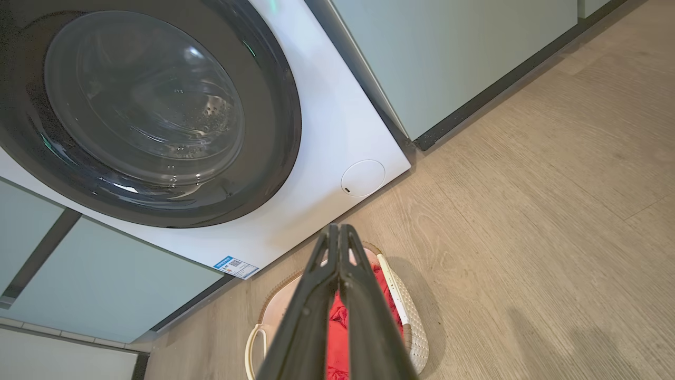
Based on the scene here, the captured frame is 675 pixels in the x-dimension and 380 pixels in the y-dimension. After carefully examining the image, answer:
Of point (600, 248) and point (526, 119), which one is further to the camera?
point (526, 119)

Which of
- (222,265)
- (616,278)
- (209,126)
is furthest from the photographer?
(222,265)

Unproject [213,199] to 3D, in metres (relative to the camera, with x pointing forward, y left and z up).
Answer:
(0.548, 0.256, -0.024)

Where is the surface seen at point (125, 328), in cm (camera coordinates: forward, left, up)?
(85.2, 70.6, -47.3)

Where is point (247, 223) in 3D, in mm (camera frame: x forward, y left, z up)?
(637, 213, -86)

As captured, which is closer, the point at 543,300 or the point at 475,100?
the point at 543,300

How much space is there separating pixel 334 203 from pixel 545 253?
43.0 cm

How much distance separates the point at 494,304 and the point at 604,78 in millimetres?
511

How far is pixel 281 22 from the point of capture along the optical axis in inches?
15.36

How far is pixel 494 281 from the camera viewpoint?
17.14 inches

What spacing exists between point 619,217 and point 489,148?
25.8cm

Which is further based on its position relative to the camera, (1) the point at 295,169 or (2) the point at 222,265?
(2) the point at 222,265

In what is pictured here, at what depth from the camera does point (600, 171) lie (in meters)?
0.424

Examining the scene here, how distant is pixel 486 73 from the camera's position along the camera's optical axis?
0.542 meters

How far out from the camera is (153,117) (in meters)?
0.454

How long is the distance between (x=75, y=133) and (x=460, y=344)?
73.4cm

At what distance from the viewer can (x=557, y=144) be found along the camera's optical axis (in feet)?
1.615

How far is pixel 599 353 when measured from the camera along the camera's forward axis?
314 mm

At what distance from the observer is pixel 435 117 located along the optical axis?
582 mm

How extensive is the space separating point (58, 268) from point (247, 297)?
474 mm

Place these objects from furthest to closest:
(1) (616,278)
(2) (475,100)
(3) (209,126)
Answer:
1. (2) (475,100)
2. (3) (209,126)
3. (1) (616,278)

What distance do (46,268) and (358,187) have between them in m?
0.794

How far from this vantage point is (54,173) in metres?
0.430
